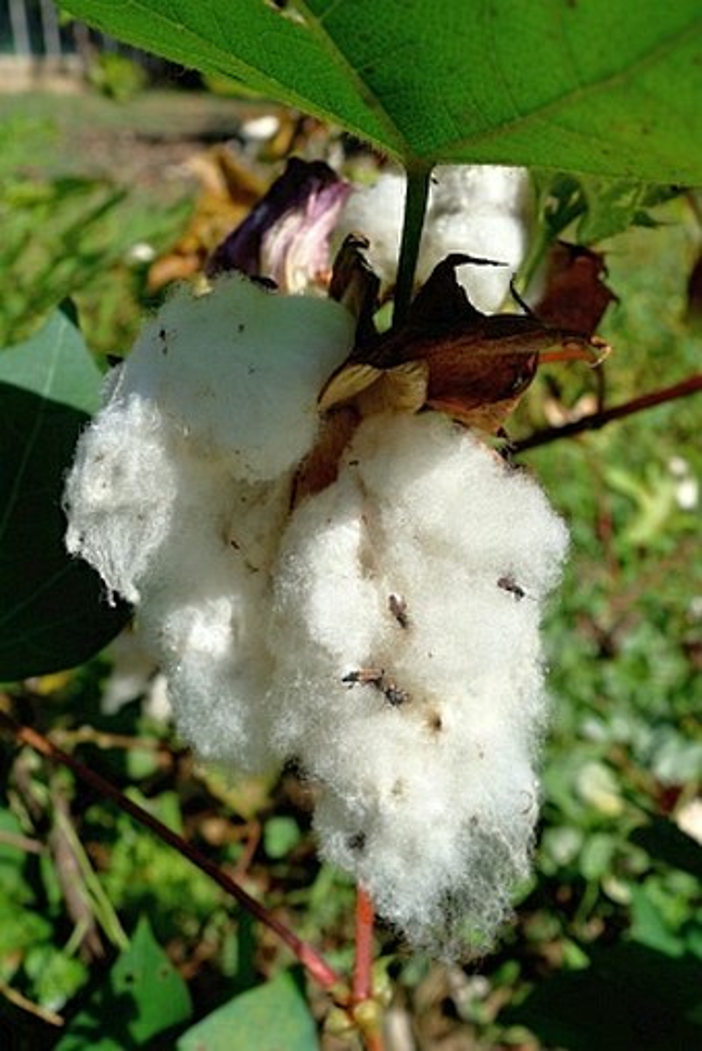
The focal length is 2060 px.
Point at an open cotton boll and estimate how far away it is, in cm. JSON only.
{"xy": [418, 670], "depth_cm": 27.5}
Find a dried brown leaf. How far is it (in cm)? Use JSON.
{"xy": [453, 358], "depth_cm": 25.9}
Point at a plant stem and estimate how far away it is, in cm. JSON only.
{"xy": [411, 238], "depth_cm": 26.5}
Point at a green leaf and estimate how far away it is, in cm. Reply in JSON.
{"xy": [131, 1000], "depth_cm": 42.4}
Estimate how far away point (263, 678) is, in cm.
29.0
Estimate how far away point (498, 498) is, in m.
0.28
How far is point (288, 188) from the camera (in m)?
0.34
